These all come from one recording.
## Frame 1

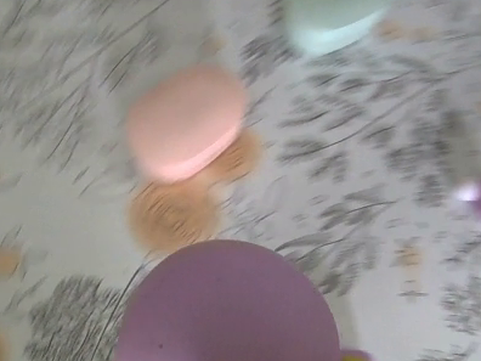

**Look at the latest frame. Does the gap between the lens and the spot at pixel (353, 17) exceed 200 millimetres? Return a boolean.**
true

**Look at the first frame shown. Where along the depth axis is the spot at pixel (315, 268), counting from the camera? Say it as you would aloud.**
two hundred fifteen millimetres

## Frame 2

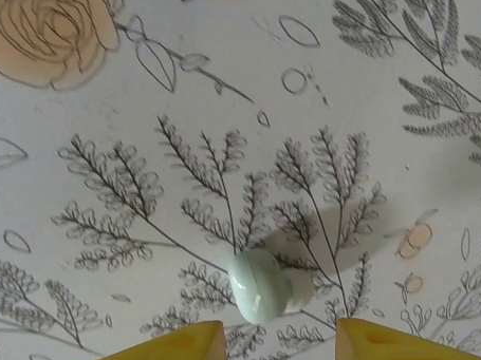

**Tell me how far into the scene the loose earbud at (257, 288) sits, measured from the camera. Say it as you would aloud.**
one hundred sixteen millimetres

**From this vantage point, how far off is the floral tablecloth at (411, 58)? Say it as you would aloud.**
one hundred four millimetres

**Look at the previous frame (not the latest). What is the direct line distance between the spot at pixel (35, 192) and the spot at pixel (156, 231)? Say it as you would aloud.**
sixty millimetres

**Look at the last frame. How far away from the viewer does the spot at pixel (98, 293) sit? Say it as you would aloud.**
one hundred ten millimetres

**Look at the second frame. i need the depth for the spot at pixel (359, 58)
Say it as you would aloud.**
one hundred one millimetres

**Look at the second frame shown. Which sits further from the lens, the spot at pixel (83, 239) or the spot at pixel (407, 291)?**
the spot at pixel (407, 291)

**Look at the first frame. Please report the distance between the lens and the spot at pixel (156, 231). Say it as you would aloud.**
two hundred sixteen millimetres

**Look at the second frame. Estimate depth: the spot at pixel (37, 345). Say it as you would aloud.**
one hundred twelve millimetres

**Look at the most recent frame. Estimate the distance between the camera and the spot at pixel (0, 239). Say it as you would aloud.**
ninety-eight millimetres

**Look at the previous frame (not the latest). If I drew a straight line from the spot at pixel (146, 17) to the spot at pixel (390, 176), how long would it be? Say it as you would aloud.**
one hundred fifty-five millimetres

